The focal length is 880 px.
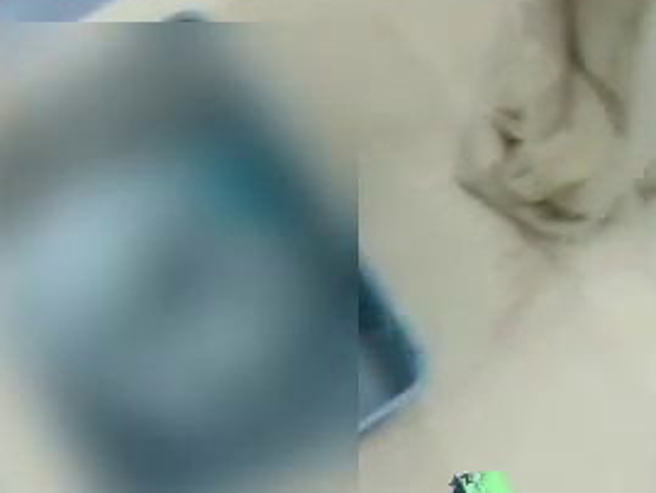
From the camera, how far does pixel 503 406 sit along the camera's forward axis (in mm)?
622

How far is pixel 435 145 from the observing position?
26.29 inches

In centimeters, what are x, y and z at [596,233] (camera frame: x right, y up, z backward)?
(20.1, 0.7, -64.4)

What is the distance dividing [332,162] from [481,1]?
179 millimetres

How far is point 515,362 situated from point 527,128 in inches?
6.48

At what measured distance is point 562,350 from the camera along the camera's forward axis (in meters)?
0.628

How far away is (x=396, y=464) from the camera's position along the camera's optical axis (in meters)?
0.617

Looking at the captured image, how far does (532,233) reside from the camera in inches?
25.53

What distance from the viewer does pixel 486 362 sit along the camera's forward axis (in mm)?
630

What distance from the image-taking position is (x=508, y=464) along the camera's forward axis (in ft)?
2.008

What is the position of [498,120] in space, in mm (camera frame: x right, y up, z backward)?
(123, 87, -621)

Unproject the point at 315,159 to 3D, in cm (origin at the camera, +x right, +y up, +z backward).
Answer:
(-0.8, 6.5, -67.1)

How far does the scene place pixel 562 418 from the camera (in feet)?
2.026

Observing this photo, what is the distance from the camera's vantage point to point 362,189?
0.665 meters
